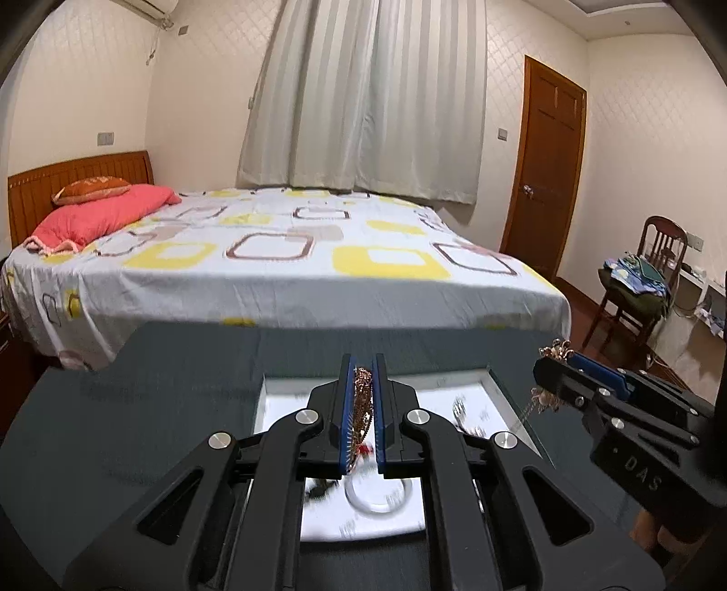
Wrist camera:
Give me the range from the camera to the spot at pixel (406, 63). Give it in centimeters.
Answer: about 138.3 cm
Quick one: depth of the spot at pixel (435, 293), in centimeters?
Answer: about 56.4 cm
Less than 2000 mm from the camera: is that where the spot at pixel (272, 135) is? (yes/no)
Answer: yes
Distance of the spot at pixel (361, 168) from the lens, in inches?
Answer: about 67.8 in
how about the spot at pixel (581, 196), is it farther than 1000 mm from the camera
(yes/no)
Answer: yes
